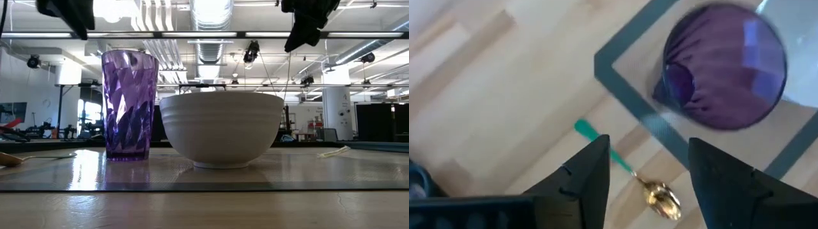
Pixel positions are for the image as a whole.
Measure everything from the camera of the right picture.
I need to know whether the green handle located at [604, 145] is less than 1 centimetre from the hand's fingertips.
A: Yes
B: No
B
